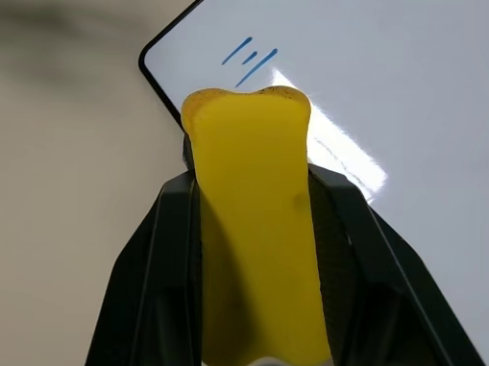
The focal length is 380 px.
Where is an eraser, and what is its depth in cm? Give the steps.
Location: (254, 225)
Endpoints: (244, 93), (266, 356)
Apparent size = sqrt((266 - 244)^2 + (356 - 93)^2) = 264 px
Physical size ≈ 5.9 cm
Depth = focal length * physical size / apparent size = 380 * 5.9 / 264 = 8.5 cm
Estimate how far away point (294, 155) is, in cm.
9.0
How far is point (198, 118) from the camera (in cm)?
9.1
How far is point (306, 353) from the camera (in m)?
0.08
